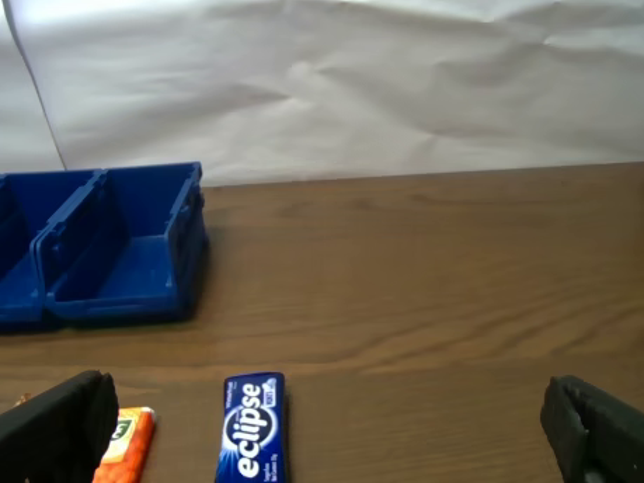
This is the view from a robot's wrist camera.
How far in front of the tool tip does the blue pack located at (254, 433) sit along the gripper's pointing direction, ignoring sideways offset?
Roughly 10.0 cm

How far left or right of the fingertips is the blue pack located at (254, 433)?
Left 4.7 cm

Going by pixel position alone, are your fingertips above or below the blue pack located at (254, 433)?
Above

